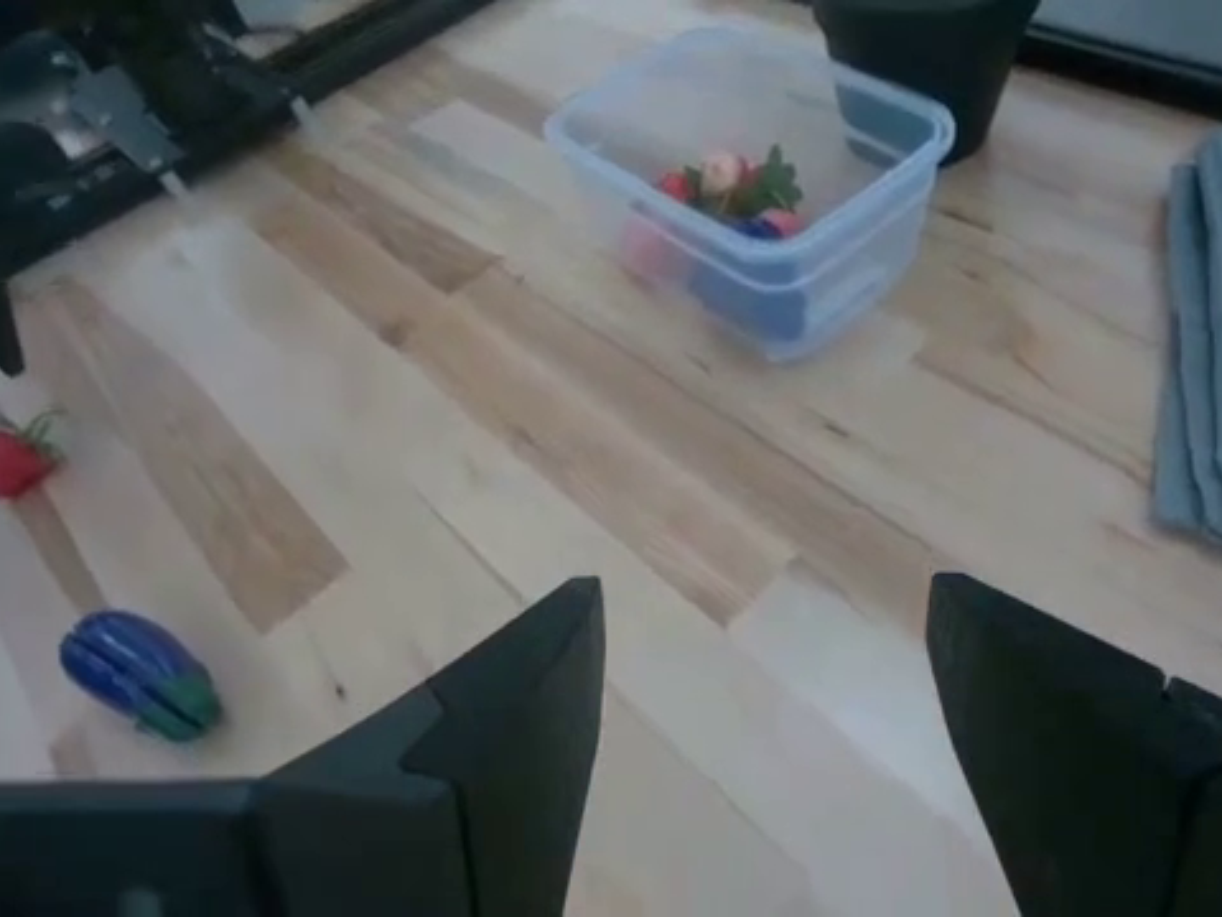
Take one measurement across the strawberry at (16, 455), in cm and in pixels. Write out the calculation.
Physical size ≈ 3.5 cm
Edge pixels: (10, 424), (23, 492)
Size in pixels = sqrt((23 - 10)^2 + (492 - 424)^2) = 69 px
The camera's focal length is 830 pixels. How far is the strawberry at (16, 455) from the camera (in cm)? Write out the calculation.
Distance from the camera = focal length * physical size / size in pixels = 830 * 3.5 / 69 = 42.1 cm
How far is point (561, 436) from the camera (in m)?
0.393
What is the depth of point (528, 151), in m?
0.550
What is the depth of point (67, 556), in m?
0.398
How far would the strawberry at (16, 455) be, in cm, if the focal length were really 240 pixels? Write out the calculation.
Distance from the camera = focal length * physical size / size in pixels = 240 * 3.5 / 69 = 12.2 cm
